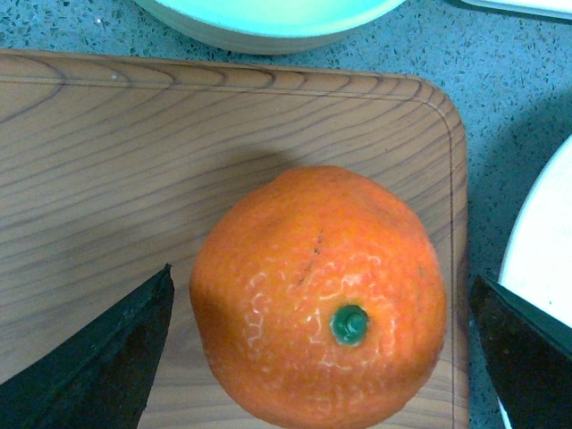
If I'm looking through this camera, how far away is the point at [286, 179]? Tell me briefly.
Estimated at 9.5cm.
Relative to the camera, is the orange at [313, 269] nearer than the point at [34, 281]?
Yes.
Which of the two, the point at [427, 247] or the point at [431, 31], is further from the camera? Tell me briefly.
The point at [431, 31] is farther.
Would you say the point at [503, 295] sits under 4.3cm away from the camera?
No.
